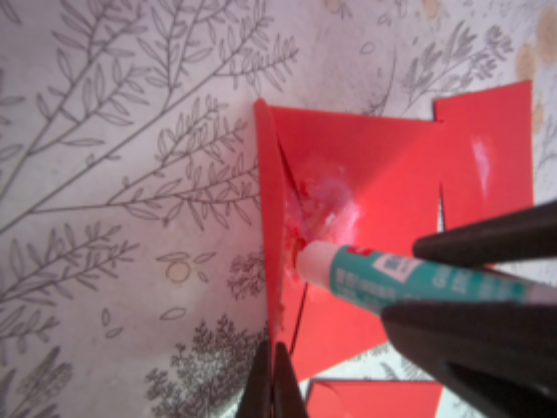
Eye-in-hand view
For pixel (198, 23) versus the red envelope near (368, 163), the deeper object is the red envelope near (368, 163).
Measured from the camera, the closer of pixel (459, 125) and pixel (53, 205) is pixel (53, 205).
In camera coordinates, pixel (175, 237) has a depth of 77mm.
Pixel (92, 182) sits 67mm from the camera.
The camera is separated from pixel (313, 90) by 95mm.
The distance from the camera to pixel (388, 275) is 64mm.
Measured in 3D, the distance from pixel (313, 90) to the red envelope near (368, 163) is 38mm.
